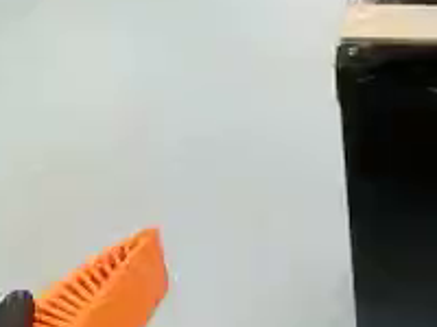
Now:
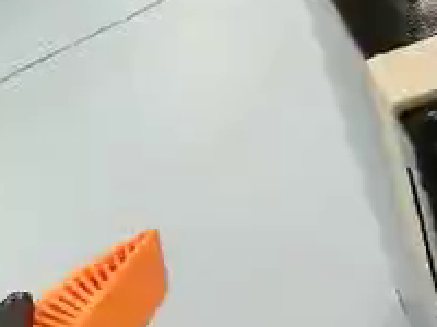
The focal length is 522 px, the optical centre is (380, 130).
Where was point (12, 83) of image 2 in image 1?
out of view
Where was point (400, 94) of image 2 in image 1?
[353, 34]
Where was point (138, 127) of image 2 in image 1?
[227, 25]
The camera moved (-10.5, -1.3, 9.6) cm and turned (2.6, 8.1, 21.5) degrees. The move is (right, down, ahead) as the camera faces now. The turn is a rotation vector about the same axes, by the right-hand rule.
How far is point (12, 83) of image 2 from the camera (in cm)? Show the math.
In image 1: out of view, so can't triangulate
Estimated depth ≈ 211.5 cm
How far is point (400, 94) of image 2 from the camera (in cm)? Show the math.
In image 1: (353, 34)
Lens distortion: small
Without the rotation = (353, 34) rotated by (-2.6, -8.1, -21.5) degrees = (250, 87)
Shift in x = 250 - 400 = -150 px
Pixels from centre = 250 - 380 = -130 px
Depth = (focal length × move right - pixels from centre × move ahead) / shift = (522 × (-10.5) - (-130) × 9.6) / (-150) = (-5481 - (-1248)) / (-150) = -4233 / (-150) = 28.2 cm
